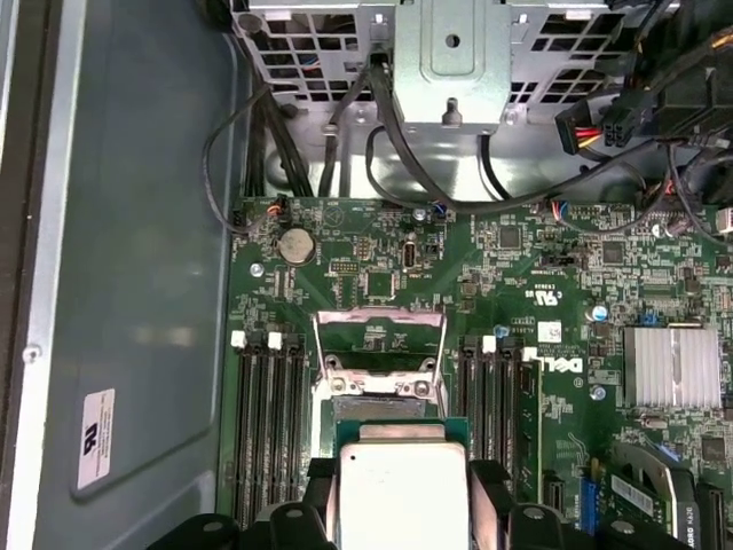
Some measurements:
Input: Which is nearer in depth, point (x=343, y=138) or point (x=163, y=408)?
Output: Point (x=163, y=408).
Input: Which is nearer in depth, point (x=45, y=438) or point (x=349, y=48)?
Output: Point (x=45, y=438).
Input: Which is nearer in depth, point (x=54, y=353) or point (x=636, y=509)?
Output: Point (x=54, y=353).
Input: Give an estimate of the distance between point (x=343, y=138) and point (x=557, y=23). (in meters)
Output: 0.134m.
